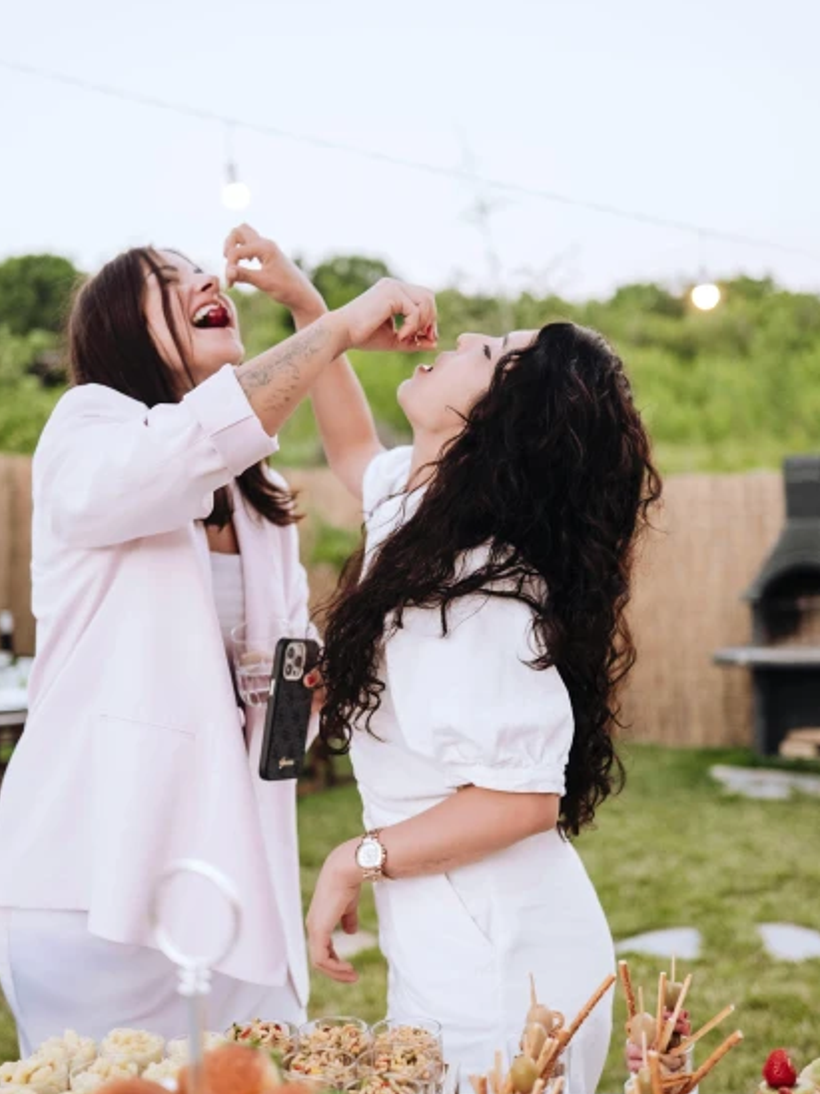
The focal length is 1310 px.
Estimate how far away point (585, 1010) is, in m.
1.481
